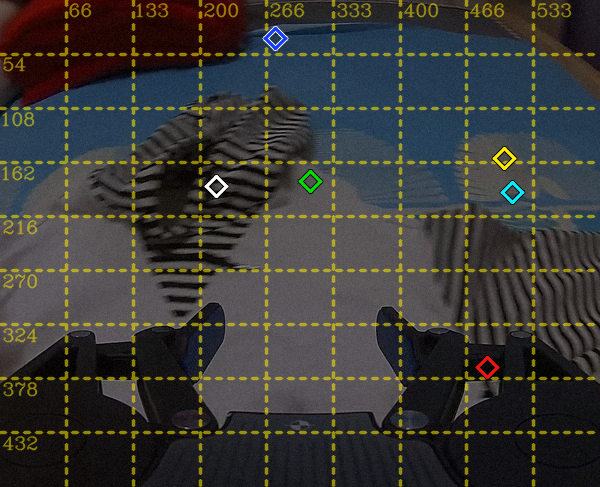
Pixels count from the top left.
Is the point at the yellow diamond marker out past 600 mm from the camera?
no
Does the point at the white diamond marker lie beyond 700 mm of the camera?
no
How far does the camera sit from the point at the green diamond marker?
approx. 406 mm
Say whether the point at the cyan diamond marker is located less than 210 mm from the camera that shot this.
no
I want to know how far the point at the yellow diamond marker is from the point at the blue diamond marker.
approx. 586 mm
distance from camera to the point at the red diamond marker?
approx. 82 mm
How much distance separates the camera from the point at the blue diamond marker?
approx. 764 mm
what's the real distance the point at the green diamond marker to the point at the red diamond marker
approx. 341 mm
